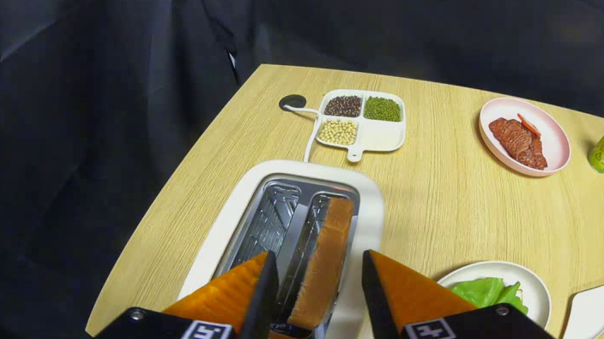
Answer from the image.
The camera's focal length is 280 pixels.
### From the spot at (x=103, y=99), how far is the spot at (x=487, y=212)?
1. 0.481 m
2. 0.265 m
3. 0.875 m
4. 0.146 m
3.

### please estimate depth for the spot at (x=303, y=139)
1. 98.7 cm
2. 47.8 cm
2.

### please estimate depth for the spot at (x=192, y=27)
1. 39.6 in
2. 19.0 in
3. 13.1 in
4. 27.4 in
4.

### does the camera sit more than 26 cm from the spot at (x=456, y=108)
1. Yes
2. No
1.

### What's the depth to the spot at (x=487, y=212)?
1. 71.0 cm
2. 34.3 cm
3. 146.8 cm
2.

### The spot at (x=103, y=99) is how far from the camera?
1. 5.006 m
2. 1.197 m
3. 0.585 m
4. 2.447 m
3.

